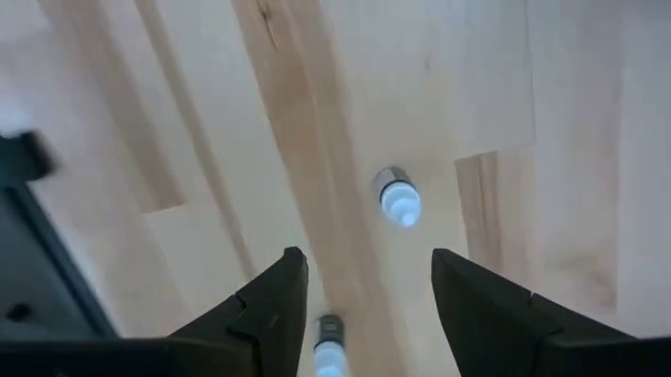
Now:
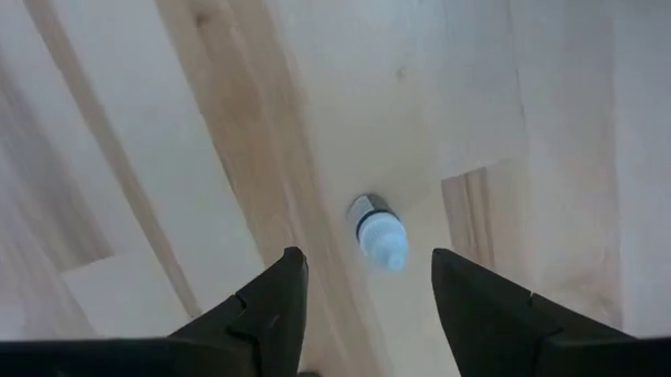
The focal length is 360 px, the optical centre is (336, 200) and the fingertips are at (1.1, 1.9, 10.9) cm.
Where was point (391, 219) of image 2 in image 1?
[408, 187]
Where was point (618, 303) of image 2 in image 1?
[613, 285]
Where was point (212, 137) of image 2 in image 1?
[269, 118]
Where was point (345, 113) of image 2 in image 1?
[378, 97]
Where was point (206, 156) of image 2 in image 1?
[263, 131]
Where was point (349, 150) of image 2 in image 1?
[379, 129]
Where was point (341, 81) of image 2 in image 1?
[376, 69]
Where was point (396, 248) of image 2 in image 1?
[409, 209]
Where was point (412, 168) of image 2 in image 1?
[431, 147]
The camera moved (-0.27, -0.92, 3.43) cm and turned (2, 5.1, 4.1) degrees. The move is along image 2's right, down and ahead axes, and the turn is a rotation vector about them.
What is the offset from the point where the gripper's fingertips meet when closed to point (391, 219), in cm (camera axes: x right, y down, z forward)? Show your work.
Same point in image 1: (408, 187)
Lens distortion: small
With the camera's turn undone = (408, 187) rotated by (-2, -5.1, -4.1) degrees = (375, 196)
Disparity in y = 196 − 219 = -23 px
Pixels from centre = 196 − 200 = -4 px
Depth = (focal length × move down − pixels from centre × move ahead) ÷ disparity = (360 × (-0.92) − (-4) × 3.43) ÷ (-23) = (-331.2 − (-13.72)) ÷ (-23) = -317.48 ÷ (-23) = 13.8 cm
Right of the camera = (x − centre x) × depth ÷ focal length = (391 − 336) × 13.8 ÷ 360 = 2.1 cm
Down from the camera = (y − centre y) × depth ÷ focal length = (219 − 200) × 13.8 ÷ 360 = 0.7 cm
From the fingertips = (right, down, depth) − fingertips = (2.1, 0.7, 13.8) − (1.1, 1.9, 10.9) = (1.0, -1.2, 2.9) cm
Between the fingers? no
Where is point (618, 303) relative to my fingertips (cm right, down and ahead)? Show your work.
Same point in image 1: (613, 285)
Lens distortion: small
With the camera's turn undone = (613, 285) rotated by (-2, -5.1, -4.1) degrees = (572, 275)
Disparity in x = 572 − 618 = -46 px
Pixels from centre = 572 − 336 = 236 px
Depth = (focal length × move right − pixels from centre × move ahead) ÷ disparity = (360 × (-0.27) − 236 × 3.43) ÷ (-46) = (-97.2 − 809.48) ÷ (-46) = -906.68 ÷ (-46) = 19.7 cm
Right of the camera ≈ 15.6 cm
Down from the camera ≈ 5.7 cm
From the fingertips = (right, down, depth) − fingertips = (15.6, 5.7, 19.7) − (1.1, 1.9, 10.9) = (14.5, 3.8, 8.8) cm
Between the fingers? no
